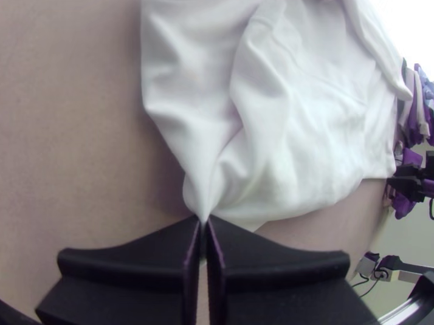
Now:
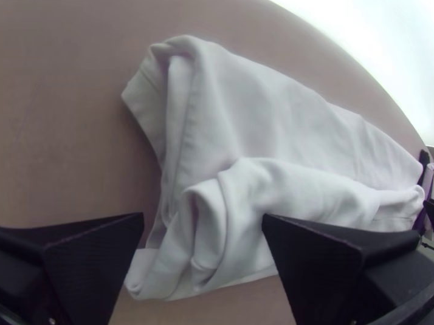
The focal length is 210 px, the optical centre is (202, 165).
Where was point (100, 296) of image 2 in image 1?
on the gripper
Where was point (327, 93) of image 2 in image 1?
out of view
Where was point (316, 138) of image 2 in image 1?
out of view
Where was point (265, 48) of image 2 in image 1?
out of view
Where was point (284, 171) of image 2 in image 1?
out of view
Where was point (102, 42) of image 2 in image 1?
out of view
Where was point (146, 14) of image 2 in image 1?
out of view
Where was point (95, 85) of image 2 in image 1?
out of view
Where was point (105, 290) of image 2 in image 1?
on the gripper
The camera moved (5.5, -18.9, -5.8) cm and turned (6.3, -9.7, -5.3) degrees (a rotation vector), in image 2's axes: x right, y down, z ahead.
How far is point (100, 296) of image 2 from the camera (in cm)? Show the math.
Same point in image 1: it moves with the camera, so can't triangulate
Estimated depth ≈ 6.2 cm
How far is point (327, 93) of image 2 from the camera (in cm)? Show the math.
Same point in image 1: out of view, so can't triangulate
Estimated depth ≈ 19.2 cm
